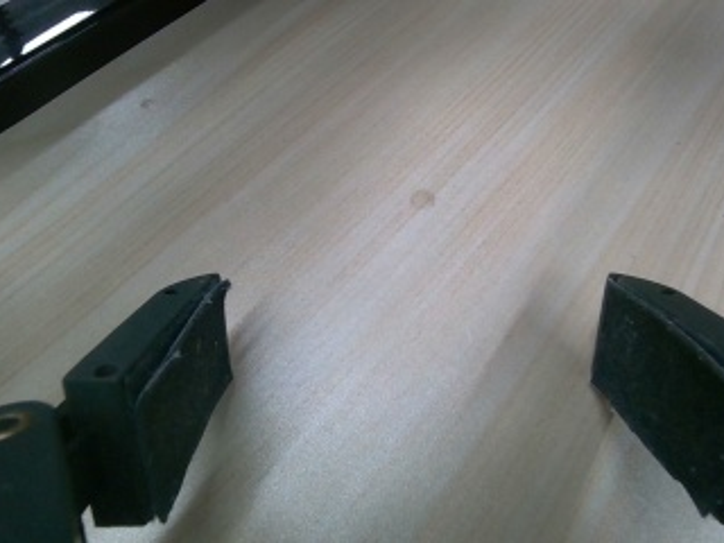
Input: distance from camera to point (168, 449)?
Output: Looks like 7.0 cm.
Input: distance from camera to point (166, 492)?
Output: Looks like 6.9 cm.
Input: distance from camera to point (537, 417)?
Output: Looks like 10.0 cm.
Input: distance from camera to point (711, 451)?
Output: Looks like 6.2 cm.
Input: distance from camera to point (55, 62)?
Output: Looks like 13.9 cm.
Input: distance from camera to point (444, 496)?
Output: Looks like 9.3 cm.
